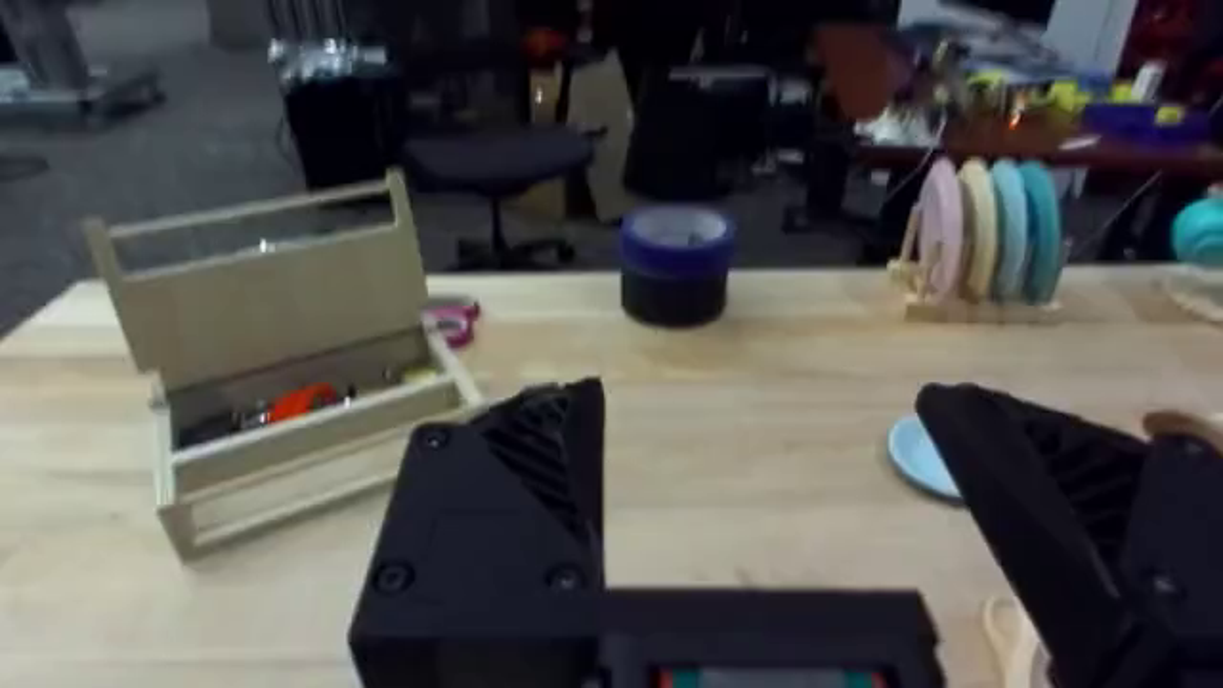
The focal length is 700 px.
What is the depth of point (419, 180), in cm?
200.2
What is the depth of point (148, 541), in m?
0.399
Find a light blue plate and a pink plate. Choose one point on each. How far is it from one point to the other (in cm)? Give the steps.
Light blue plate: at (920, 465), depth ≈ 44.0 cm
Pink plate: at (941, 201), depth ≈ 56.1 cm
Offset across the image ≈ 20.6 cm
Depth offset = 56.1 − 44.0 = 12.1 cm
Distance = √(offset across the image² + depth offset²) = √(20.6² + 12.1²) = 23.9 cm
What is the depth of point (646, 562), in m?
0.382
